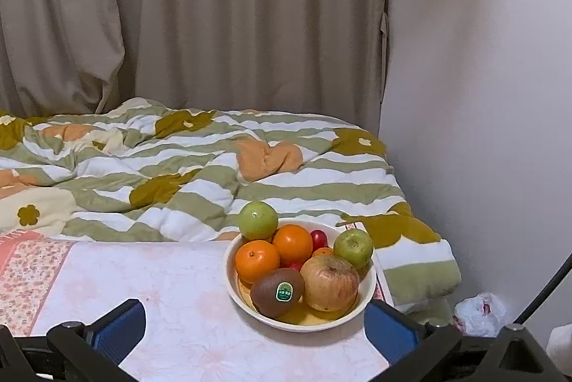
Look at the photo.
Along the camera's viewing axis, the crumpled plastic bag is 73.2 centimeters out.
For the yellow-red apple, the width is 6.5 centimeters.
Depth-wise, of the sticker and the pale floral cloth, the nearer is the sticker.
